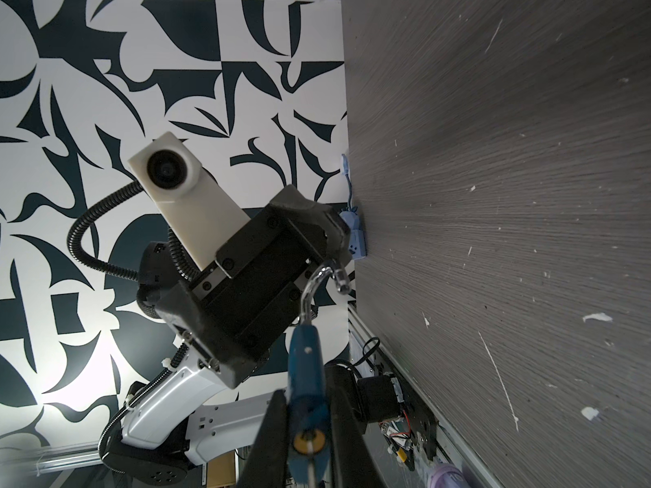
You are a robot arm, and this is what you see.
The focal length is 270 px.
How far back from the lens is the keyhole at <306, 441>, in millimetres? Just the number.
68
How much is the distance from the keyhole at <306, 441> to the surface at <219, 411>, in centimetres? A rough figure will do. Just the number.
42
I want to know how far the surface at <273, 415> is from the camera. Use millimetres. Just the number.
77
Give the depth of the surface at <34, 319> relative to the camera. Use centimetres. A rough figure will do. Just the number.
61
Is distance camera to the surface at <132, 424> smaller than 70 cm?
yep
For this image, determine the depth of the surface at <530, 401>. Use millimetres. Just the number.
228
